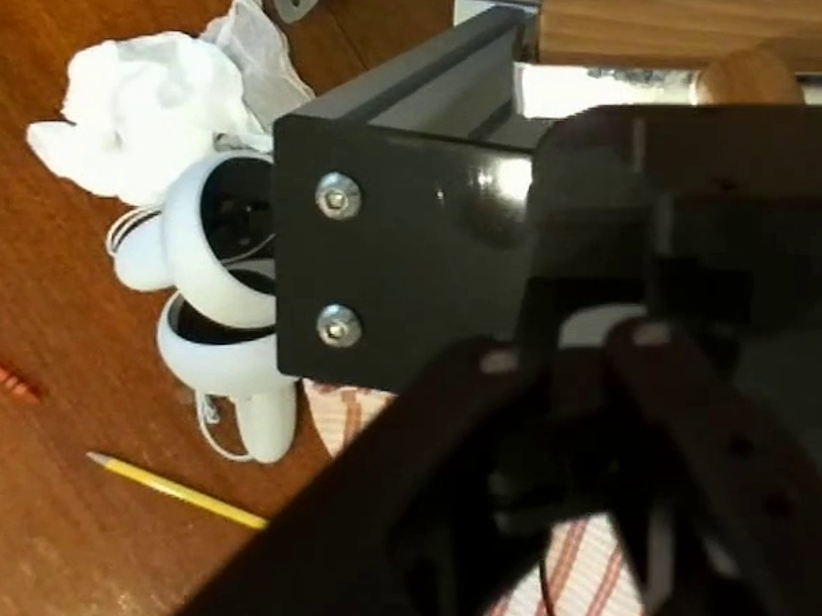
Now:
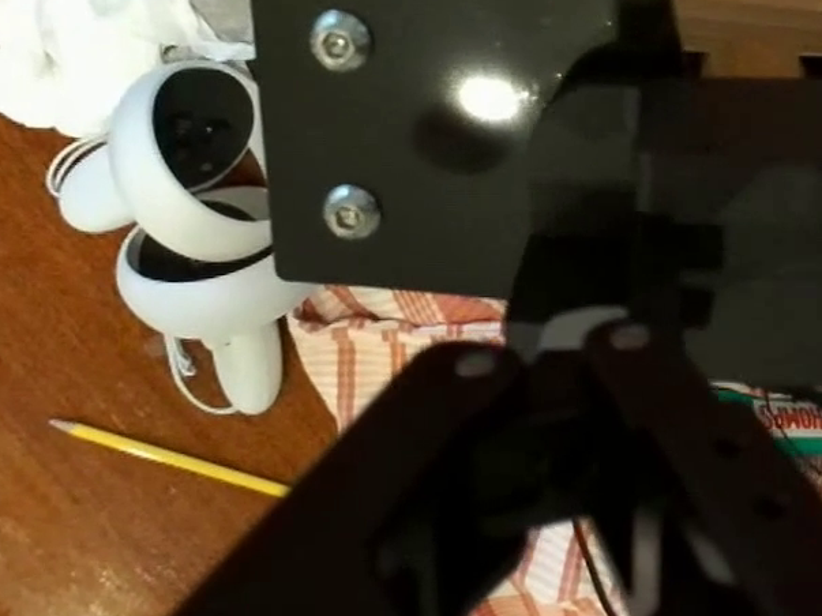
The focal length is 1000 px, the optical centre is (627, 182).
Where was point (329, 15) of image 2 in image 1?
[331, 176]
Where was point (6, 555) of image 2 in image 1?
[36, 572]
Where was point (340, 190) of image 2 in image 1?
[330, 308]
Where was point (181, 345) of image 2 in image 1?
[208, 397]
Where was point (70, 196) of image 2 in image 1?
[124, 257]
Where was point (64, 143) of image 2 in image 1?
[124, 210]
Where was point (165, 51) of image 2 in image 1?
[217, 137]
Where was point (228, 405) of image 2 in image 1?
[245, 453]
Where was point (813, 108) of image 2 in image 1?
moved
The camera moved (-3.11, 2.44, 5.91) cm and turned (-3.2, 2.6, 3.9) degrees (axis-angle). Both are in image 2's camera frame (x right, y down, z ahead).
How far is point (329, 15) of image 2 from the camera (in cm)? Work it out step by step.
In image 1: (331, 176)
Lens distortion: small
With the camera's turn undone = (331, 176) rotated by (3.2, -2.6, -3.9) degrees = (279, 142)
Shift in y = 142 − 15 = 127 px
Pixels from centre = 142 − 182 = -40 px
Depth = (focal length × move down − pixels from centre × move ahead) / shift = (1000 × 2.44 − (-40) × 5.91) / 127 = (2440 − (-236.4)) / 127 = 2676.4 / 127 = 21.1 cm
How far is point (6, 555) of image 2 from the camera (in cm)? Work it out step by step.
In image 1: (36, 572)
Lens distortion: small
With the camera's turn undone = (36, 572) rotated by (3.2, -2.6, -3.9) degrees = (13, 559)
Shift in x = 13 − 6 = 7 px, too small to triangulate
Estimated depth ≈ 62.5 cm
